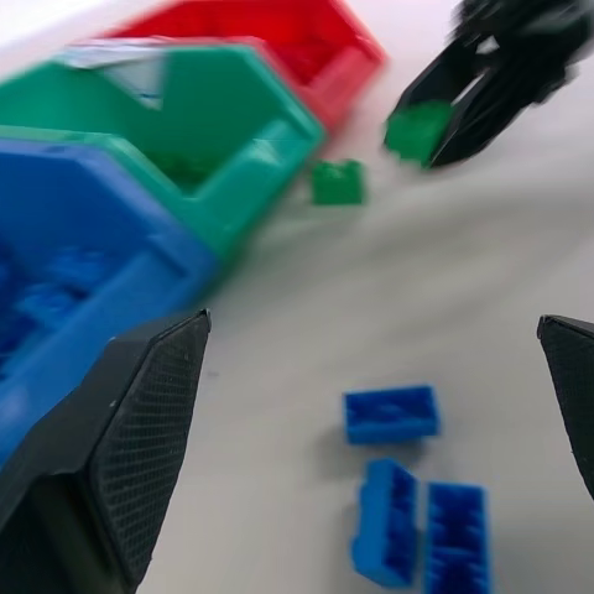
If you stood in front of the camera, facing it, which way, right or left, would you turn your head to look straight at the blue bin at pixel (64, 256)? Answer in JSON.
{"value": "right"}
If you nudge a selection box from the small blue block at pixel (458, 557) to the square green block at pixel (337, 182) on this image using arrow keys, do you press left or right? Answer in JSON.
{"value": "left"}
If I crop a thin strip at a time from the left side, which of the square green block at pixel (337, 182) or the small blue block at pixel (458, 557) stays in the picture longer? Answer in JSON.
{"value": "the small blue block"}
